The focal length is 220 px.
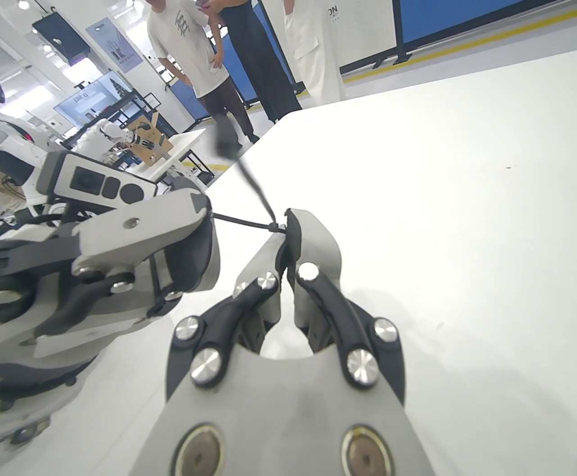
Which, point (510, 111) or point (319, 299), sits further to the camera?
point (510, 111)

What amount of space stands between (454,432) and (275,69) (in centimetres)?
206.4

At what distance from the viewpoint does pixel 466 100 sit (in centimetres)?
29.9

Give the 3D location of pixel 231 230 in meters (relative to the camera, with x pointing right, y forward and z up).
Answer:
(-0.109, 0.368, -0.006)

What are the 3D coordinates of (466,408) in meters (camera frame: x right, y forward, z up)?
(0.106, 0.124, -0.112)

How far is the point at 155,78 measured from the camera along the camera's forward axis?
3.605m

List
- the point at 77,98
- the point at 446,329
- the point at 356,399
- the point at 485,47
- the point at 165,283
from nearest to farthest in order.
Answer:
the point at 356,399 → the point at 165,283 → the point at 446,329 → the point at 485,47 → the point at 77,98

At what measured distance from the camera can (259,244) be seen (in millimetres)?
309

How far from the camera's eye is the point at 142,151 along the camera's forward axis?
4.388ft

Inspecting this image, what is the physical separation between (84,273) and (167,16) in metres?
2.172

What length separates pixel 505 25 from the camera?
1.443 meters

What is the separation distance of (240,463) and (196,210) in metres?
0.078

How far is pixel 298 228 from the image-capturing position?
0.346 feet

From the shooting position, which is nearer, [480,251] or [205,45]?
[480,251]

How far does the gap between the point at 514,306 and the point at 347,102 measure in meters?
0.489

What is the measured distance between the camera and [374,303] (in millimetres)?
186

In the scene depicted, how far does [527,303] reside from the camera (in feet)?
0.462

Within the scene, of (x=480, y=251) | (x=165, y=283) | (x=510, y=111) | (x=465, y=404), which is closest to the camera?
(x=165, y=283)

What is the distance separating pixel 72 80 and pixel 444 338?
210.73 inches

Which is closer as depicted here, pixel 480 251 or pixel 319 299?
pixel 319 299

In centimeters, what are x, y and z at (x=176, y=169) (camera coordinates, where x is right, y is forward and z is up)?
(-80.4, 140.5, 39.7)

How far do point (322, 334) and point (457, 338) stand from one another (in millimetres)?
132

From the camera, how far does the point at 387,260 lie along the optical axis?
20.6cm
